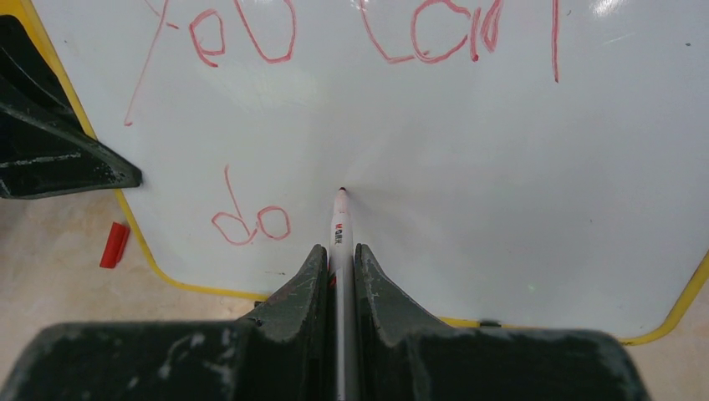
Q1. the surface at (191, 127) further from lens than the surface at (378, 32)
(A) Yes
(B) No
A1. A

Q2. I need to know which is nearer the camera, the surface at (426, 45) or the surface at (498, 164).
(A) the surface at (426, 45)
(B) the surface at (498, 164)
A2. A

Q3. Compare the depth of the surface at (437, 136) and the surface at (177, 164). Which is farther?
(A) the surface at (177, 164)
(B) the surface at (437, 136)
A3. A

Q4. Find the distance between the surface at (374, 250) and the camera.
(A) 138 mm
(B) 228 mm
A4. B

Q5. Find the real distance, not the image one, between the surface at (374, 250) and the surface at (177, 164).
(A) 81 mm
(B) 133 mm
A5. B

